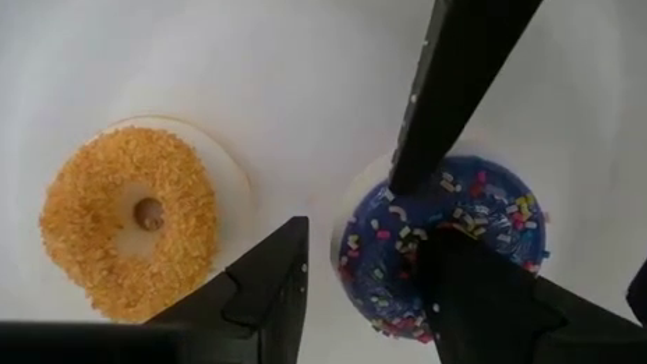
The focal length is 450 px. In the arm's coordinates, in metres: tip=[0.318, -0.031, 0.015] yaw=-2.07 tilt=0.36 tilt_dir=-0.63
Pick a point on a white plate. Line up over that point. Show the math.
White plate: pixel (28, 18)
Spot straight below the gripper: (353, 240)
Error right in the image ≈ -0.079 m
Error up in the image ≈ 0.054 m
Image right, in the arm's axes = (cos(yaw), sin(yaw)) = (cos(-2.07), sin(-2.07)) = (-0.479, -0.878)
Image up, in the arm's axes = (-sin(yaw), cos(yaw)) = (0.878, -0.479)
Move = error right × image right + error up × image up = -0.079 × (-0.479, -0.878) + 0.054 × (0.878, -0.479) = (0.085, 0.043) m
New position = tip + move = (0.318, -0.031) + (0.085, 0.043) = (0.403, 0.012) m
Length of the move = √(0.085² + 0.043²) = 0.095 m
Lined up already (within 0.02 m)? 0.095 ≥ 0.02, so no
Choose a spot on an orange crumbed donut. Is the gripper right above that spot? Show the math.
Orange crumbed donut: pixel (130, 219)
Spot straight below the gripper: (353, 240)
Error right in the image ≈ -0.051 m
Error up in the image ≈ 0.005 m
Image right, in the arm's axes = (cos(yaw), sin(yaw)) = (cos(-2.07), sin(-2.07)) = (-0.479, -0.878)
Image up, in the arm's axes = (-sin(yaw), cos(yaw)) = (0.878, -0.479)
Move = error right × image right + error up × image up = -0.051 × (-0.479, -0.878) + 0.005 × (0.878, -0.479) = (0.029, 0.042) m
New position = tip + move = (0.318, -0.031) + (0.029, 0.042) = (0.347, 0.011) m
Length of the move = √(0.029² + 0.042²) = 0.051 m
Lined up (within 0.02 m)? 0.051 ≥ 0.02, so no
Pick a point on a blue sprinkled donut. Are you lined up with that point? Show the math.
Blue sprinkled donut: pixel (474, 207)
Spot straight below the gripper: (353, 240)
Error right in the image ≈ 0.022 m
Error up in the image ≈ 0.010 m
Image right, in the arm's axes = (cos(yaw), sin(yaw)) = (cos(-2.07), sin(-2.07)) = (-0.479, -0.878)
Image up, in the arm's axes = (-sin(yaw), cos(yaw)) = (0.878, -0.479)
Move = error right × image right + error up × image up = 0.022 × (-0.479, -0.878) + 0.010 × (0.878, -0.479) = (-0.002, -0.024) m
New position = tip + move = (0.318, -0.031) + (-0.002, -0.024) = (0.316, -0.055) m
Length of the move = √((-0.002)² + (-0.024)²) = 0.024 m
Lined up (within 0.02 m)? 0.024 ≥ 0.02, so no
